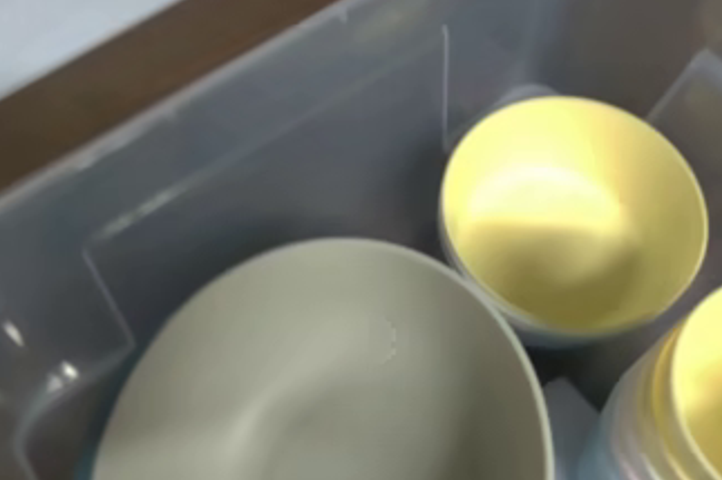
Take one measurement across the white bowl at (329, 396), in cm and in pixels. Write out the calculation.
Real size ≈ 16.0 cm
Edge pixels: (95, 462), (551, 462)
Apparent size = 551 - 95 = 456 px
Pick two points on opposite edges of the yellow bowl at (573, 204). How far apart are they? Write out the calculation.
Real size ≈ 11.8 cm
Edge pixels: (483, 120), (665, 308)
Apparent size = √((665 - 483)² + (308 - 120)²) = 262 px
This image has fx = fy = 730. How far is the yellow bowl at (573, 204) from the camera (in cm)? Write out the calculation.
Depth = focal length · real size / apparent size = 730 · 11.8 / 262 = 32.9 cm
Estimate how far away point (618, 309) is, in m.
0.337
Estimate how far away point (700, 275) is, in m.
0.384
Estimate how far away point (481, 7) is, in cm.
34.3
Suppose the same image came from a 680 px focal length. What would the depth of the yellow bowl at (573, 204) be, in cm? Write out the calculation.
Depth = focal length · real size / apparent size = 680 · 11.8 / 262 = 30.6 cm
